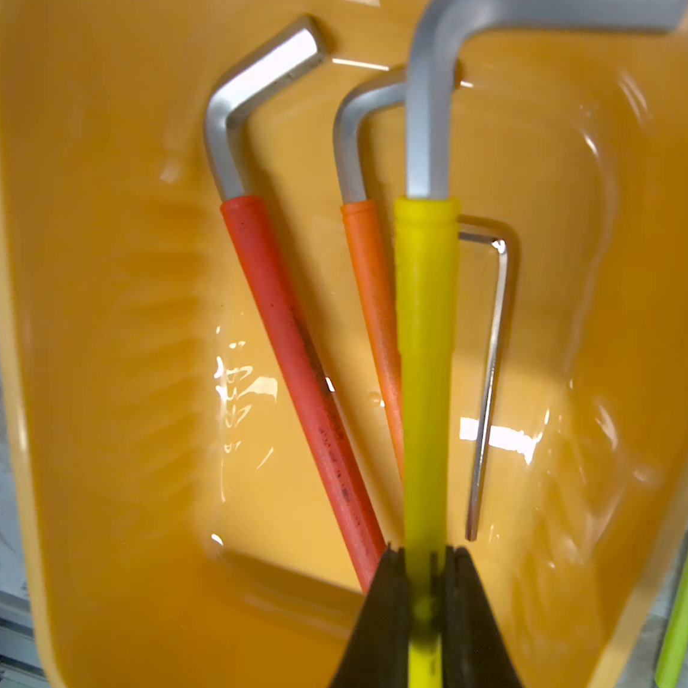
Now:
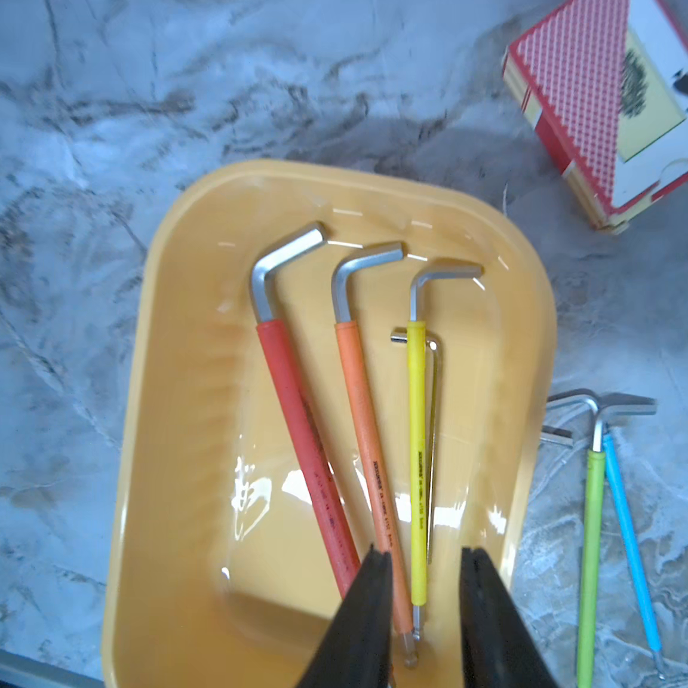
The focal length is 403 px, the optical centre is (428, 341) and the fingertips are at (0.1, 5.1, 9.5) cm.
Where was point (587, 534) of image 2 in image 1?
out of view
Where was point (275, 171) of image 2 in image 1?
out of view
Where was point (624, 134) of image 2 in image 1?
out of view
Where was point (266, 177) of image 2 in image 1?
out of view
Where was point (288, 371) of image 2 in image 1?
[273, 278]
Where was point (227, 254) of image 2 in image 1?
[167, 78]
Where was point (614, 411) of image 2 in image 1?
out of view
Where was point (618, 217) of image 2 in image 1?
out of view
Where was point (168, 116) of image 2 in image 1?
out of view
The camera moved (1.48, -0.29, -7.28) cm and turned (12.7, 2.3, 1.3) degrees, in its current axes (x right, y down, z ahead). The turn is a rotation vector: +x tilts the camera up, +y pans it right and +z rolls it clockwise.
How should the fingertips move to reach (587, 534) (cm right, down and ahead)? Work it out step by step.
Match in image 1: out of view, so can't triangulate
Estimated depth: about 20.5 cm
Right of the camera: about 8.1 cm
Down from the camera: about 9.2 cm
From the fingertips = (right, down, depth) - fingertips = (8.1, 9.2, 20.5) - (0.1, 5.1, 9.5) = (8.0, 4.1, 11.0) cm
Is that point where the fingertips would close? no
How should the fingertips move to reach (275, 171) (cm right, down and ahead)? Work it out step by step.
Match in image 1: out of view, so can't triangulate
Estimated depth: about 15.4 cm
Right of the camera: about -5.9 cm
Down from the camera: about -6.1 cm
From the fingertips = (right, down, depth) - fingertips = (-5.9, -6.1, 15.4) - (0.1, 5.1, 9.5) = (-6.0, -11.2, 5.9) cm
Is that point where the fingertips would close? no
